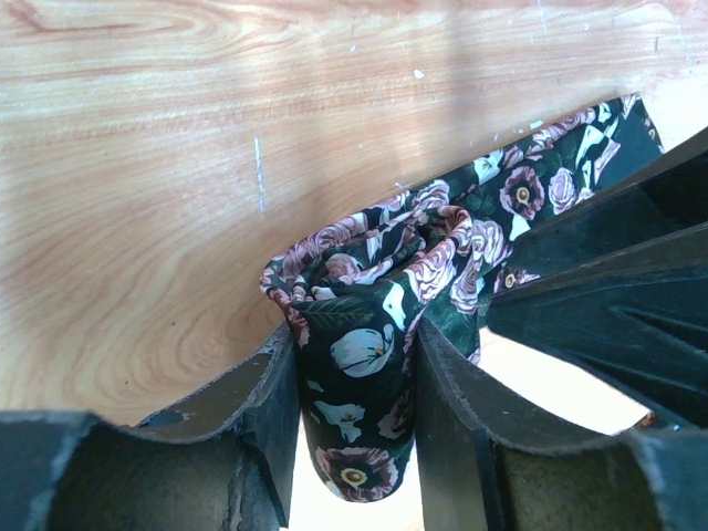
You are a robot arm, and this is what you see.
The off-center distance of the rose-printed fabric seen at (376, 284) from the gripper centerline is 5 millimetres to the right.
